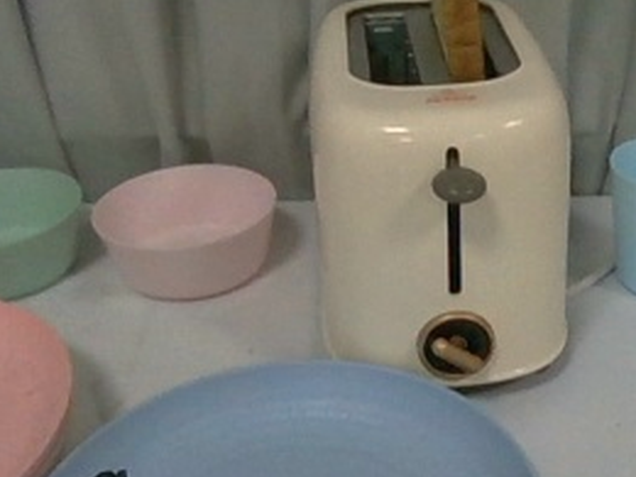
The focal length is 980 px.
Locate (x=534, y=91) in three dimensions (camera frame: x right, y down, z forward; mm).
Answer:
(105, -71, 467)

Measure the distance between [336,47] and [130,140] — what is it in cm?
22.6

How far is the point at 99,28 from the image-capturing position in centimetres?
66.1

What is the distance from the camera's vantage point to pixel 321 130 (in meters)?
0.483

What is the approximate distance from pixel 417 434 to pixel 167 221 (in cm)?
27.8

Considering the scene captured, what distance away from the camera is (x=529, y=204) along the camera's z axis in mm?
465

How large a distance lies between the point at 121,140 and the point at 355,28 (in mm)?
217

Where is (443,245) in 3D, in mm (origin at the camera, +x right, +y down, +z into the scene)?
(61, 4, 466)

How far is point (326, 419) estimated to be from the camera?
496 millimetres

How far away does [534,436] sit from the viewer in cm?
48.7

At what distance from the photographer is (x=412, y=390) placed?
0.485m

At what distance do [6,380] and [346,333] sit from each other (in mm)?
187

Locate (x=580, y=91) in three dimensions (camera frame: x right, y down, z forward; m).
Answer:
(0.180, -0.100, 0.654)

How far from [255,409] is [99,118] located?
29.2cm

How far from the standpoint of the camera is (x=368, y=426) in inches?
19.24

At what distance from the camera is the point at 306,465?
1.552 ft

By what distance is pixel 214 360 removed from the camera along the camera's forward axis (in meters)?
0.570

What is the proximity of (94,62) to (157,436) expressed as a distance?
0.300 m

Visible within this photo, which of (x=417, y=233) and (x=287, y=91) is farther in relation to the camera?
(x=287, y=91)

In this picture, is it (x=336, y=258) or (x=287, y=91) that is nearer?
(x=336, y=258)
